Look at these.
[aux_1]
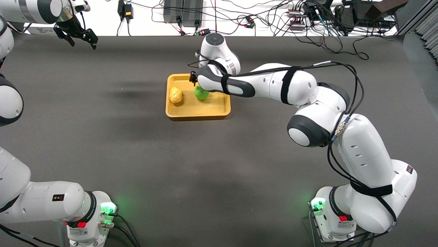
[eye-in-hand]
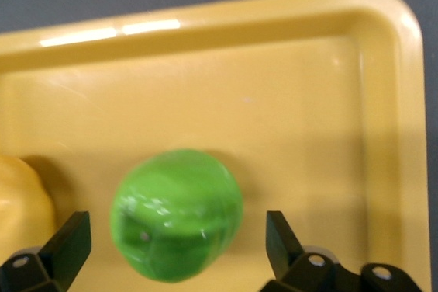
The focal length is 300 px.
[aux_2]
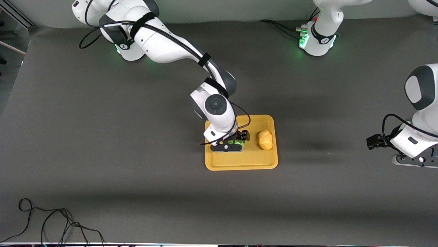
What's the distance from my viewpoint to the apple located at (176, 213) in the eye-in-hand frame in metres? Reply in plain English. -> The z-distance from the camera to the apple located at (176, 213) in the eye-in-hand frame is 0.152 m.
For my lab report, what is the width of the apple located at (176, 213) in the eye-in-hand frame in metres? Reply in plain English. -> Measured across, the apple located at (176, 213) in the eye-in-hand frame comes to 0.076 m.
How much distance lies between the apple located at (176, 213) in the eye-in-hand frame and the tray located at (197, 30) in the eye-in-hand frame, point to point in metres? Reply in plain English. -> A string stretched from the apple located at (176, 213) in the eye-in-hand frame to the tray located at (197, 30) in the eye-in-hand frame would measure 0.115 m.
